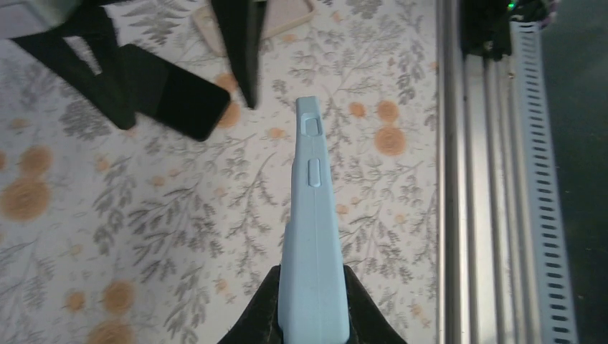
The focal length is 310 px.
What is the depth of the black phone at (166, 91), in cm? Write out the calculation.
Physical size ≈ 7.0 cm
Edges: (153, 118), (179, 67)
Apparent size = √((179 − 153)² + (118 − 67)²) = 57 px
Depth = focal length × physical size ÷ apparent size = 310 × 7.0 ÷ 57 = 38.1 cm
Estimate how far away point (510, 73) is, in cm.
42.3
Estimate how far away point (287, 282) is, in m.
0.07
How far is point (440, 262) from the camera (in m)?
0.34
